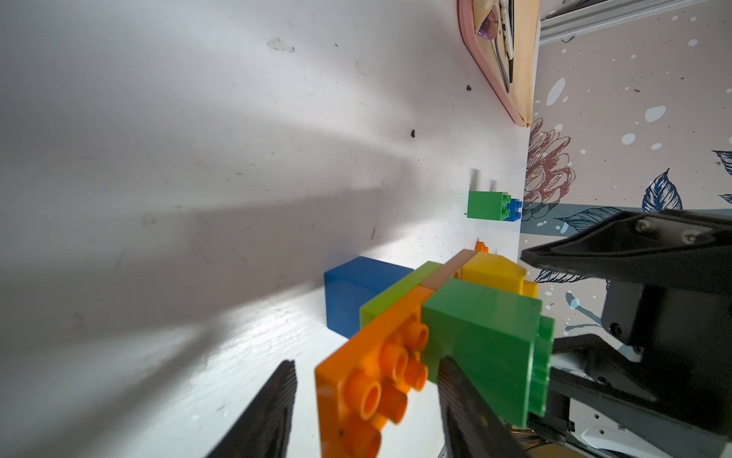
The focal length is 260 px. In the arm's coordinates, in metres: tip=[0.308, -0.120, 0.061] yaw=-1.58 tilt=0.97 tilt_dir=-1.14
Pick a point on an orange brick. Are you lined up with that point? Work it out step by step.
Orange brick: pixel (369, 380)
Going straight down, the gripper lands at: (364, 369)
Gap right in the image ≈ -0.014 m
Gap up in the image ≈ 0.010 m (measured in the arm's xy plane; from this camera angle, the point appears below the landing spot)
Image right, in the arm's axes = (cos(yaw), sin(yaw)) = (cos(-1.58), sin(-1.58)) = (-0.009, -1.000)
Image up, in the arm's axes = (-sin(yaw), cos(yaw)) = (1.000, -0.009)
Move = gap right × image right + gap up × image up = -0.014 × (-0.009, -1.000) + 0.010 × (1.000, -0.009) = (0.010, 0.014) m
New position = tip + move = (0.308, -0.120) + (0.010, 0.014) = (0.318, -0.106) m
Distance to move = √(0.010² + 0.014²) = 0.017 m
Lined up (within 0.02 m)? 0.017 < 0.02, so yes
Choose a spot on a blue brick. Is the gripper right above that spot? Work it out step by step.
Blue brick: pixel (356, 293)
Going straight down, the gripper lands at: (364, 369)
Gap right in the image ≈ 0.028 m (measured in the arm's xy plane; from this camera angle, the point appears left of the landing spot)
Gap up in the image ≈ 0.013 m
Image right, in the arm's axes = (cos(yaw), sin(yaw)) = (cos(-1.58), sin(-1.58)) = (-0.009, -1.000)
Image up, in the arm's axes = (-sin(yaw), cos(yaw)) = (1.000, -0.009)
Move = gap right × image right + gap up × image up = 0.028 × (-0.009, -1.000) + 0.013 × (1.000, -0.009) = (0.013, -0.028) m
New position = tip + move = (0.308, -0.120) + (0.013, -0.028) = (0.321, -0.148) m
Distance to move = √(0.013² + (-0.028)²) = 0.031 m
Lined up (within 0.02 m)? 0.031 ≥ 0.02, so no
